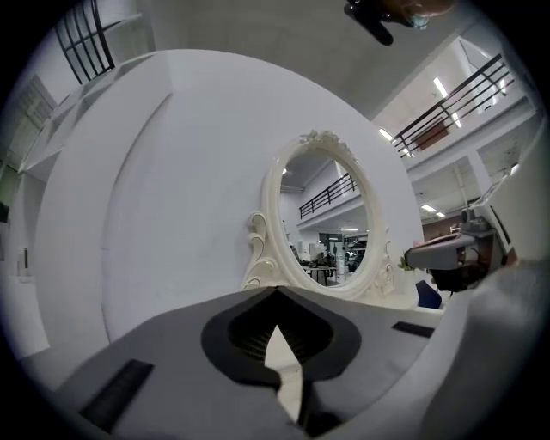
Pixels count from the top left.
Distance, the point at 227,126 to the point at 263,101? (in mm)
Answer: 287
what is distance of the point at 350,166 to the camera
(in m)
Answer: 0.549
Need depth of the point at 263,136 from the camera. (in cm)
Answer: 47.7
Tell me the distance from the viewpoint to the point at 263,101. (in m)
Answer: 0.538
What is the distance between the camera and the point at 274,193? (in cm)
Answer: 39.2
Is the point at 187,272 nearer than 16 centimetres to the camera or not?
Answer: No
